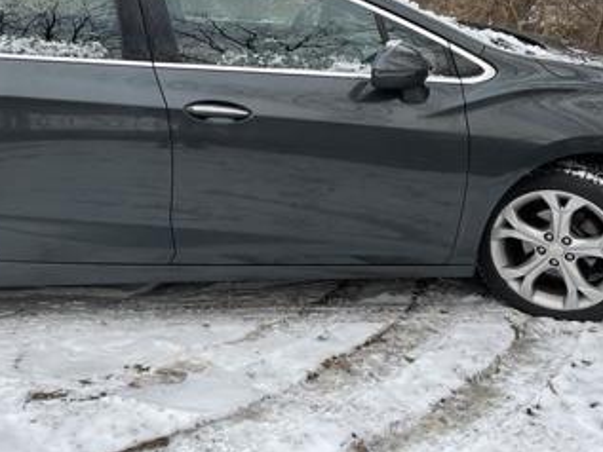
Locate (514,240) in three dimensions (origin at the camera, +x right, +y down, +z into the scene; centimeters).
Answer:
(88, 5, 371)

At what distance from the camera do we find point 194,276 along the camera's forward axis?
3.47 m

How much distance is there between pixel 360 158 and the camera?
3398mm

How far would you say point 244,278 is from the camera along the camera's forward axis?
3512mm

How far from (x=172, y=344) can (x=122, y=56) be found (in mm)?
1143

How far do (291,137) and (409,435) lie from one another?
1.16 m

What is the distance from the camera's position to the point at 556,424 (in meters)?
3.01

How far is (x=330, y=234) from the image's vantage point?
137 inches

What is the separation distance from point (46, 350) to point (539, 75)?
226 centimetres

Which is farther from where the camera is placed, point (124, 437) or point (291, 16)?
point (291, 16)

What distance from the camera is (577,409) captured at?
3.10 metres

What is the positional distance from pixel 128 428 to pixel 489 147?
1.76 meters

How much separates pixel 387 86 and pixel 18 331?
1.77 metres

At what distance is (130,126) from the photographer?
3197 millimetres

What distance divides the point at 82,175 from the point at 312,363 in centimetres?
113

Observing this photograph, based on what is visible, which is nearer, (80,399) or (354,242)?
(80,399)

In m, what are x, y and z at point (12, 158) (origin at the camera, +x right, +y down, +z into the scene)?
(-1.11, -0.26, 3.19)

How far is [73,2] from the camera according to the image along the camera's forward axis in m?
3.23

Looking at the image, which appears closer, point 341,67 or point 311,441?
point 311,441

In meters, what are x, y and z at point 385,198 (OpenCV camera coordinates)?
(0.33, -0.11, 3.47)

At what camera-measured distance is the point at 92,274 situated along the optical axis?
3401mm
